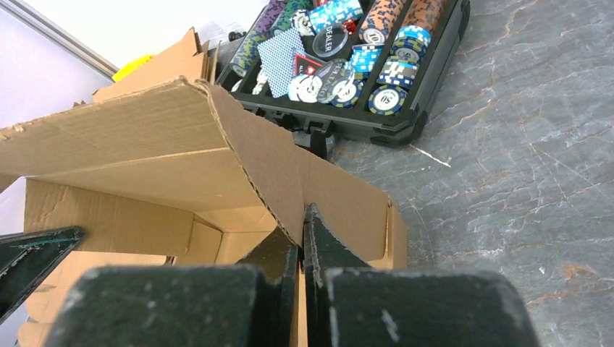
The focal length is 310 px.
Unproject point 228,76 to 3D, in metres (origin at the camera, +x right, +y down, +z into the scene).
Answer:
(-0.124, -0.157, 0.503)

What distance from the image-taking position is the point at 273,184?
10.5 centimetres

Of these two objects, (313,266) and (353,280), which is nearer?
(353,280)

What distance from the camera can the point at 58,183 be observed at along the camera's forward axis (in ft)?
0.847

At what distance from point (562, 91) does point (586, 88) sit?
0.017 meters

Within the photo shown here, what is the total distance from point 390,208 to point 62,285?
61.9 centimetres

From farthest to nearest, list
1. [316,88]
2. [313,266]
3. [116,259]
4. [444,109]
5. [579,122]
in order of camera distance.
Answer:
[116,259]
[316,88]
[444,109]
[579,122]
[313,266]

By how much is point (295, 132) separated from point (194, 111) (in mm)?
346

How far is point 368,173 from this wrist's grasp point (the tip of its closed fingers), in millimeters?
238

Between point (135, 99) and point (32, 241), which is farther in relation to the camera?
point (32, 241)

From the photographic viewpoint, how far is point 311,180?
15.4cm

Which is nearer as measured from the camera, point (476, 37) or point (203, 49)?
point (476, 37)

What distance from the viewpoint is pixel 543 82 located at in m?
0.321

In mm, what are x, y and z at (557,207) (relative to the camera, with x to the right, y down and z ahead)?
(221, 29, 272)

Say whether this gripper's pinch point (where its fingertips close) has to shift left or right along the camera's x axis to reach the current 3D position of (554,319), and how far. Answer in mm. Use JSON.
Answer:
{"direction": "right", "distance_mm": 197}

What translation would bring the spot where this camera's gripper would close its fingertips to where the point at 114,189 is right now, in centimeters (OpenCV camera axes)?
(-16.5, -0.3, 12.1)

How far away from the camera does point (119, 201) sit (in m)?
0.303

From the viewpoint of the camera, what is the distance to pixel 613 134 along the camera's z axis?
275 millimetres

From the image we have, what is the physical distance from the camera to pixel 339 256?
0.085 m

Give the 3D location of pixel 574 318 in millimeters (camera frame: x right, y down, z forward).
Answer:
(207, 111, 239)

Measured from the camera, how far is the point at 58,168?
0.695 ft

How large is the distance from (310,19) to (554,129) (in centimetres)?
32.0

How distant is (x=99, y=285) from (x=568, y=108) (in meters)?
0.392

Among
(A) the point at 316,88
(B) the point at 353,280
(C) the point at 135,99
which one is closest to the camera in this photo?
(B) the point at 353,280

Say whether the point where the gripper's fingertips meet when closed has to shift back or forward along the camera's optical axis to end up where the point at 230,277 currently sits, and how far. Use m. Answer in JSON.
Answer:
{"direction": "back", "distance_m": 0.116}

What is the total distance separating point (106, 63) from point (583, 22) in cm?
95.8

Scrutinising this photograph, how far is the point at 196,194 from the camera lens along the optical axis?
10.76 inches
